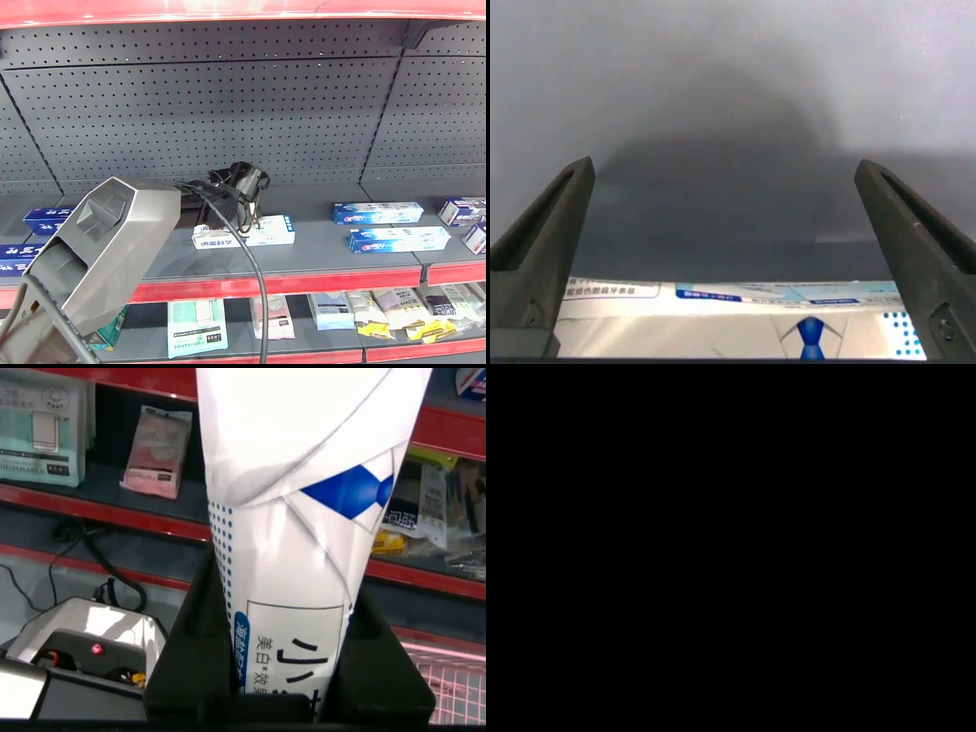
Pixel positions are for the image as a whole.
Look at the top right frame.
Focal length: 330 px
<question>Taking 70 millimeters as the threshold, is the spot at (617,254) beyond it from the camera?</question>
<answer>Yes.</answer>
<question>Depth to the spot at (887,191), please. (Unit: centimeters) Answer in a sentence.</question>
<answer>The spot at (887,191) has a depth from the camera of 11.0 centimeters.</answer>
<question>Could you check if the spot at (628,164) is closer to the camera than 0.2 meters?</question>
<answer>Yes.</answer>
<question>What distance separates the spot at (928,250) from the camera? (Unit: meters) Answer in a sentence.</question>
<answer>The z-distance from the camera to the spot at (928,250) is 0.090 meters.</answer>
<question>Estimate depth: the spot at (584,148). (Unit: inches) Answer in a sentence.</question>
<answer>The range from the camera to the spot at (584,148) is 5.4 inches.</answer>
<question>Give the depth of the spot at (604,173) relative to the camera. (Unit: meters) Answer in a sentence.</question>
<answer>The camera is separated from the spot at (604,173) by 0.139 meters.</answer>
